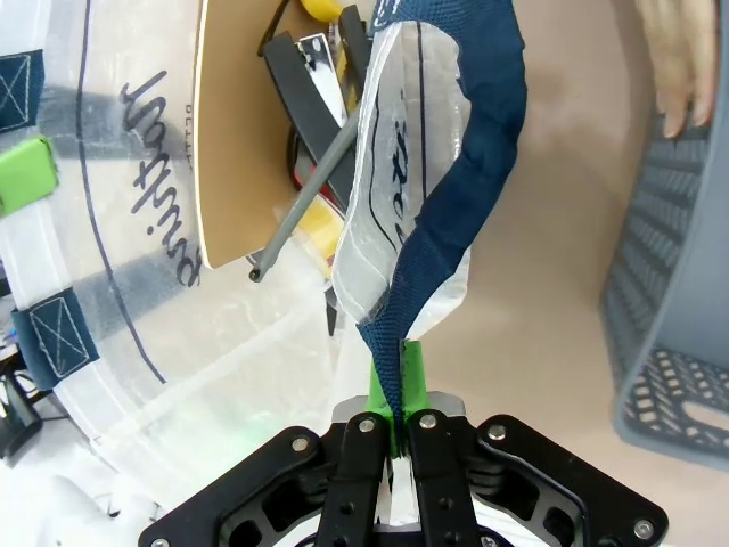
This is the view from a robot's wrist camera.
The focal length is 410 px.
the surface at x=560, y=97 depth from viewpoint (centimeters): 26.0
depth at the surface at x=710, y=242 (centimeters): 23.8
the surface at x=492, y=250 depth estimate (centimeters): 30.5
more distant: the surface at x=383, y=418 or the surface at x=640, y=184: surface at x=640, y=184
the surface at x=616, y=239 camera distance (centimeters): 27.0
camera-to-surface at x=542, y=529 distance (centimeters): 8.5
